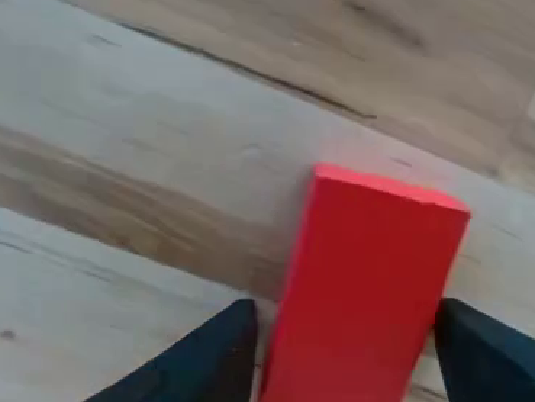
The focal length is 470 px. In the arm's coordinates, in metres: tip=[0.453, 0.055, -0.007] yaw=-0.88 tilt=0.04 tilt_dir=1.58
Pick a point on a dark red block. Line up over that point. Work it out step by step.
Dark red block: at (367, 312)
Spot straight below the gripper: (350, 317)
Gap right in the image ≈ 0.002 m
Gap up in the image ≈ 0.012 m
Image right, in the arm's axes = (cos(yaw), sin(yaw)) = (cos(-0.88), sin(-0.88)) = (0.637, -0.771)
Image up, in the arm's axes = (-sin(yaw), cos(yaw)) = (0.771, 0.637)
Move = gap right × image right + gap up × image up = 0.002 × (0.637, -0.771) + 0.012 × (0.771, 0.637) = (0.011, 0.006) m
Target = tip + move = (0.453, 0.055) + (0.011, 0.006) = (0.464, 0.061) m
Distance to move = √(0.011² + 0.006²) = 0.013 m
Lined up before moving (within 0.02 m)? 0.013 < 0.02, so yes
